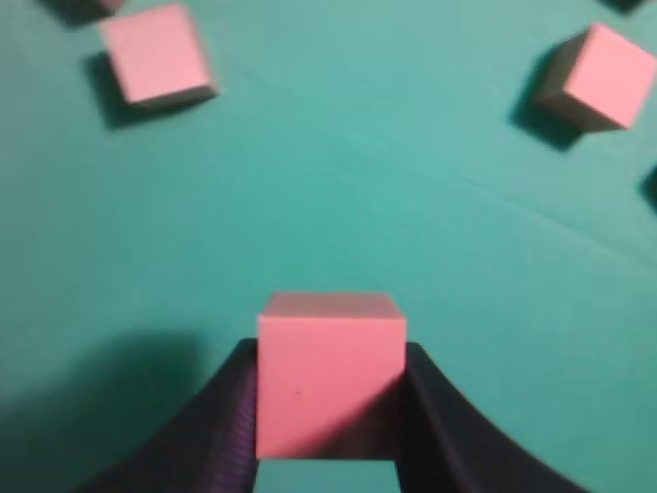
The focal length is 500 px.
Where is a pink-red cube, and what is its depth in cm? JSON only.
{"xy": [160, 66], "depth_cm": 18.9}
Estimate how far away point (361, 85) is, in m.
0.224
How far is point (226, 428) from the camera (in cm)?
7.8
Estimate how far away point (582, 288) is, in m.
0.244
